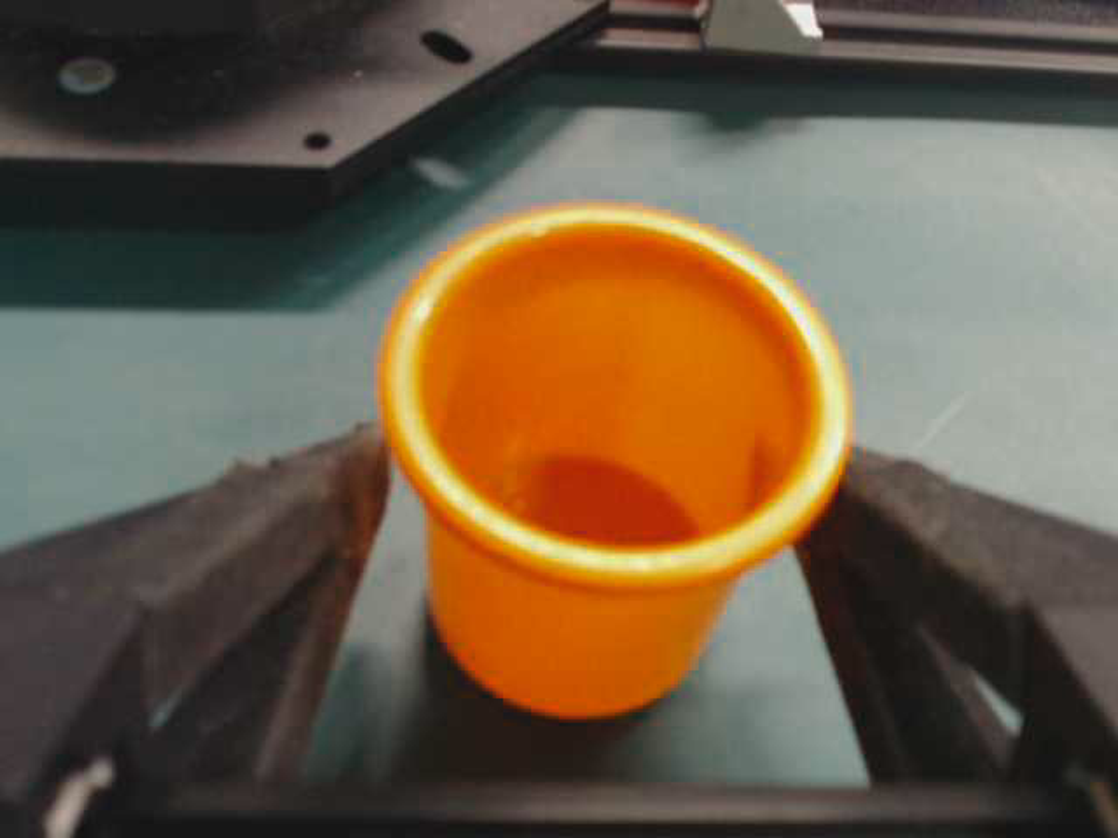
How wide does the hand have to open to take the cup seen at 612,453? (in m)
About 0.055 m, judging by the image.
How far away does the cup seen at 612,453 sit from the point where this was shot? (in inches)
7.1 in, roughly.
